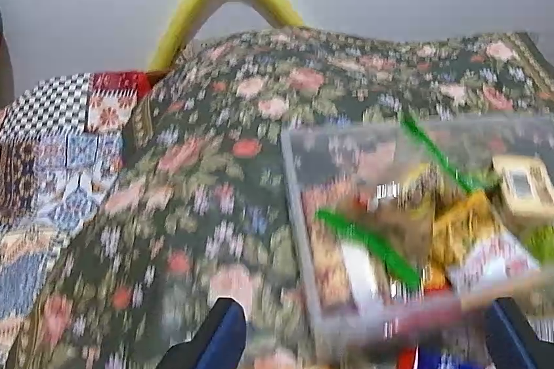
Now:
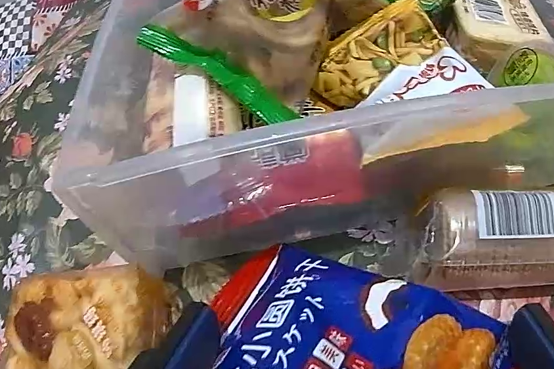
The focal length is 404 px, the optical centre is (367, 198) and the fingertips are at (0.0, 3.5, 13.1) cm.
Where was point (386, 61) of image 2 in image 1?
[469, 239]
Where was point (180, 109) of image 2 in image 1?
[354, 271]
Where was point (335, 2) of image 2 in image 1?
[439, 198]
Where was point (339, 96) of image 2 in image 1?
[444, 260]
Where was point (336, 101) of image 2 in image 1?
[442, 262]
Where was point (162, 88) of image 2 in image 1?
[329, 250]
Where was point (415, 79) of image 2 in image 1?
[487, 254]
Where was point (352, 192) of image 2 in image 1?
[454, 320]
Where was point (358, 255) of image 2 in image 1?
[449, 350]
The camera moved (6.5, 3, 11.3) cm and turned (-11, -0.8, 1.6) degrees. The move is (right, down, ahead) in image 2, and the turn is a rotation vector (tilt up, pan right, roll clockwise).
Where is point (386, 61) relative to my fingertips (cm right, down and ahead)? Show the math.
In image 1: (469, 239)
Lens distortion: too large to triangulate
Estimated depth ≈ 15.5 cm
Right of the camera ≈ 0.7 cm
Down from the camera ≈ -5.5 cm
Offset = (right, down, depth) - fingertips = (0.7, -5.5, 15.5) - (0.0, 3.5, 13.1) = (0.7, -9.0, 2.4) cm
Between the fingers? no
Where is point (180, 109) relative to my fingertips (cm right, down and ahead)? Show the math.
In image 1: (354, 271)
Lens distortion: too large to triangulate
Estimated depth ≈ 14.0 cm
Right of the camera ≈ -7.1 cm
Down from the camera ≈ -3.4 cm
Offset = (right, down, depth) - fingertips = (-7.1, -3.4, 14.0) - (0.0, 3.5, 13.1) = (-7.1, -6.9, 0.9) cm
Between the fingers? no
